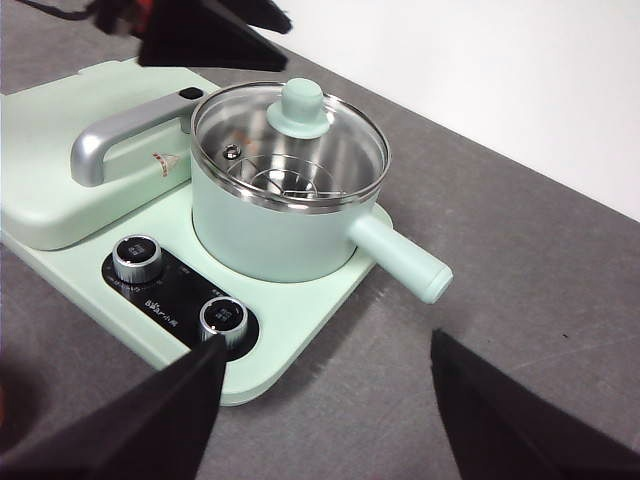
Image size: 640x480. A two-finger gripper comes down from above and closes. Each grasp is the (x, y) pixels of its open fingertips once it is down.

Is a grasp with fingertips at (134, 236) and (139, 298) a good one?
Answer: Yes

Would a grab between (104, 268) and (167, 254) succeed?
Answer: Yes

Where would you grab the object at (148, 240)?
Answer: [[99, 242], [176, 294]]

